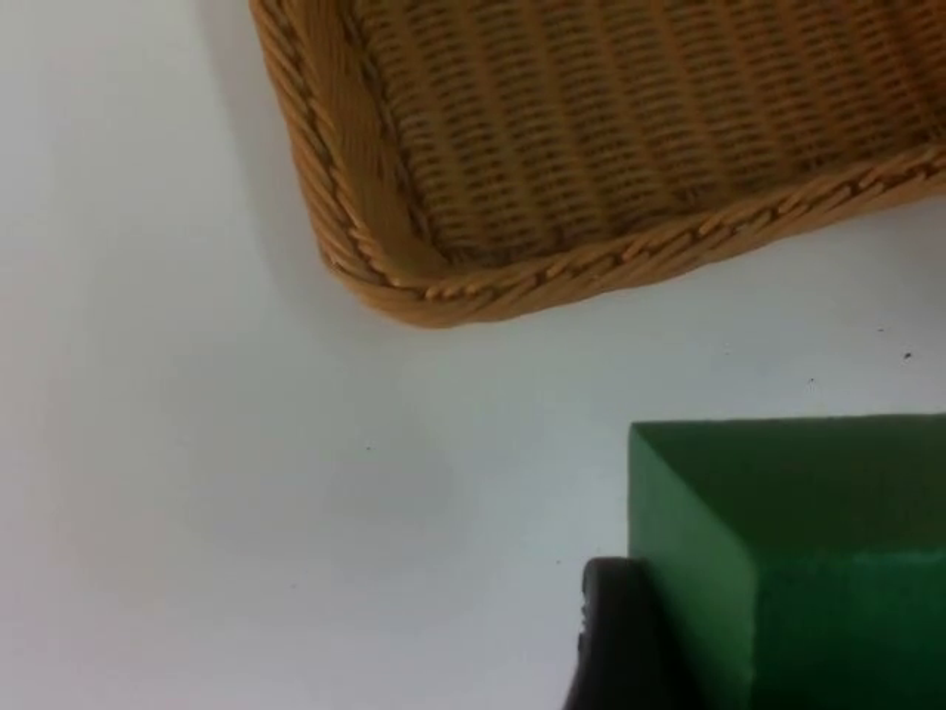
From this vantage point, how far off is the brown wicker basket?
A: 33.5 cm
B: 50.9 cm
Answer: A
